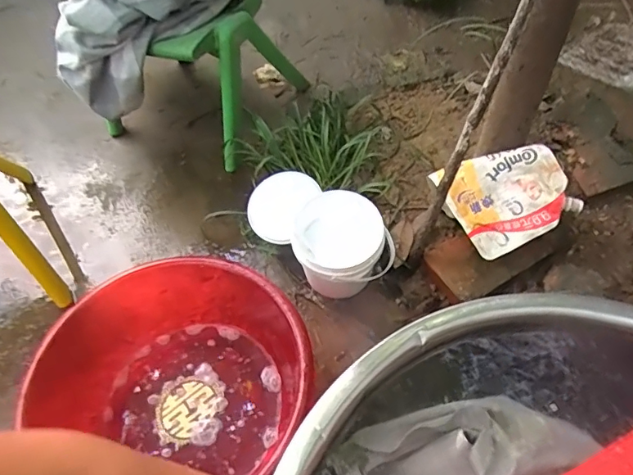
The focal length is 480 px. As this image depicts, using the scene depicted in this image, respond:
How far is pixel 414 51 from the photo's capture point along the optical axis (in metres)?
1.175

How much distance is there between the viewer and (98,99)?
0.827 m

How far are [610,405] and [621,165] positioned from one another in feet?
1.606

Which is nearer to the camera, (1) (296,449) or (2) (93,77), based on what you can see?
(1) (296,449)

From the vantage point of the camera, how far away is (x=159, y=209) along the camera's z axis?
2.870ft

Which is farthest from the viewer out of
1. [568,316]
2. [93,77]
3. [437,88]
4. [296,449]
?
[437,88]

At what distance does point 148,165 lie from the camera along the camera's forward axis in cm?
100.0

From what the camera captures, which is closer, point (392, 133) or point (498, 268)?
point (498, 268)

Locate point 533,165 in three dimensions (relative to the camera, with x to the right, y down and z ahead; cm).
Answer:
(33.0, -11.0, 73.0)

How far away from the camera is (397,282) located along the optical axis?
0.774m

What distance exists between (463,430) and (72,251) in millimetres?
728

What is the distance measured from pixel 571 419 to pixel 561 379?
0.042 metres

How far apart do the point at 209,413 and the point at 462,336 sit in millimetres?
364

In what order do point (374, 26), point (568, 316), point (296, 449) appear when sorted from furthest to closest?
point (374, 26) > point (568, 316) > point (296, 449)

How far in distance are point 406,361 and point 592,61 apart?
0.930 metres

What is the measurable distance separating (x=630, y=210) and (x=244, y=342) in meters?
0.679

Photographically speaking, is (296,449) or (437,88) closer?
(296,449)

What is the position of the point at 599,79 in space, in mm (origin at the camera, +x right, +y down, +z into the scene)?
(624, -347, 1059)

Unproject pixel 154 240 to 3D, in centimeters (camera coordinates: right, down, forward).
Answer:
(-28.7, 0.5, 84.9)

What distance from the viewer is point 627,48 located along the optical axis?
1104mm

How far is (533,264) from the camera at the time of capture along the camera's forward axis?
2.383 ft

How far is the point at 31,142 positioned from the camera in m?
1.030

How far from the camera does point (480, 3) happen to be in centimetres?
128.7
